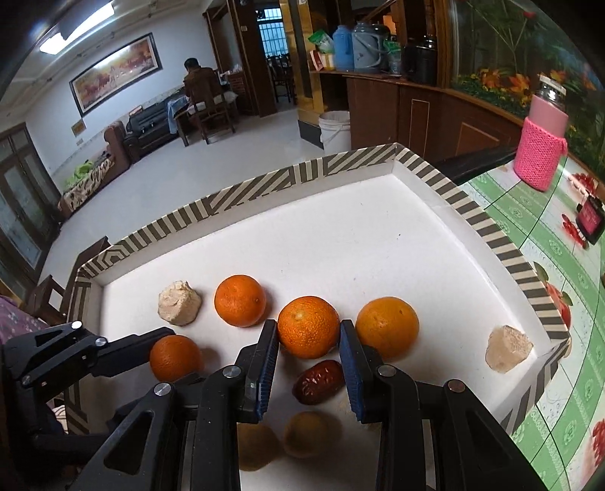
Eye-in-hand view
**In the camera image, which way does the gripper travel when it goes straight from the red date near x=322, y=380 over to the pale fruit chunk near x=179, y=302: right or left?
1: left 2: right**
1: left

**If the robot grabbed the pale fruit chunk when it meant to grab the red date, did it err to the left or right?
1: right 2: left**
2: left

